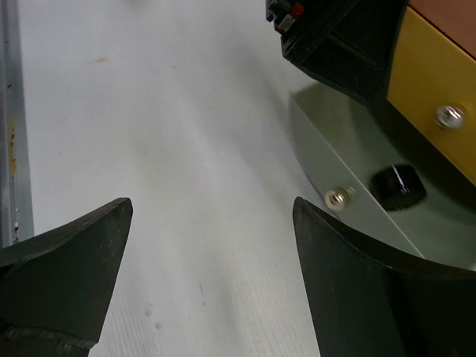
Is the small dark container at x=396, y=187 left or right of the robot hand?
right
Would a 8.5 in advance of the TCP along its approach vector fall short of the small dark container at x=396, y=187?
no
